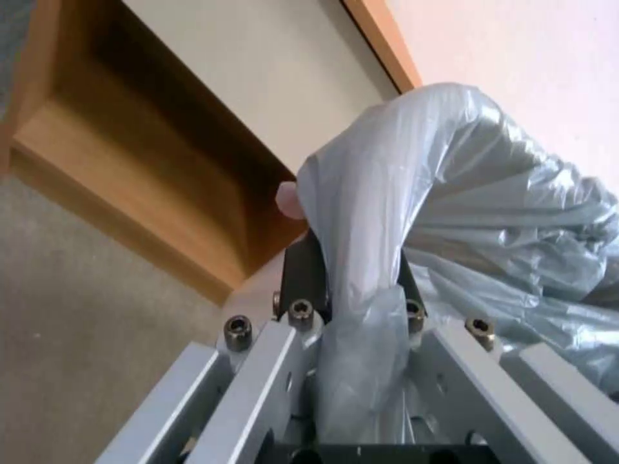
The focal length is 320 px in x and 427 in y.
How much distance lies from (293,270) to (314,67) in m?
0.261

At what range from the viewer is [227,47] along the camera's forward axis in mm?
324

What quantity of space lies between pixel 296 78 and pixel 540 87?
70.7 cm

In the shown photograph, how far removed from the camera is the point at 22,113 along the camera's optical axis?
0.368 m

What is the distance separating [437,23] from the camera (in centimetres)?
65.7

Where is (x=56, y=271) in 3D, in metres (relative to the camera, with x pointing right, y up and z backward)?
(-0.336, -0.041, -0.413)

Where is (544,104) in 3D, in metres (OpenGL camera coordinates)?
(0.578, 0.234, -0.772)

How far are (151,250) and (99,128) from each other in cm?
15.5

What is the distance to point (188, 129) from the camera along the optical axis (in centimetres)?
61.7

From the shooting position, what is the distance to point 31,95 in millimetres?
367

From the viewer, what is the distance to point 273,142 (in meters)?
0.390

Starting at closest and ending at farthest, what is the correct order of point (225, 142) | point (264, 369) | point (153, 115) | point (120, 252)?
point (264, 369) < point (120, 252) < point (153, 115) < point (225, 142)

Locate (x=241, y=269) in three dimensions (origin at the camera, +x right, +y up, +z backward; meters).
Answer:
(-0.126, -0.052, -0.576)

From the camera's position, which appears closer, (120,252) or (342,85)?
(342,85)

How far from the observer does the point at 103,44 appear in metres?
0.538

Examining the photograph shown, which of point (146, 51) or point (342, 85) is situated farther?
point (146, 51)

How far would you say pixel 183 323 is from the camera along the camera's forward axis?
0.523m

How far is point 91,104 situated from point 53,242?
16.5 centimetres

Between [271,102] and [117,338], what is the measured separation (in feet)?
1.074

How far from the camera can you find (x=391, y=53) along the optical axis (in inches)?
12.31

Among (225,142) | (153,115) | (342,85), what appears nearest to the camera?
(342,85)

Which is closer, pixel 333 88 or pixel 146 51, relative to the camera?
pixel 333 88

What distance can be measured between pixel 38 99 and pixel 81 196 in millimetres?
100
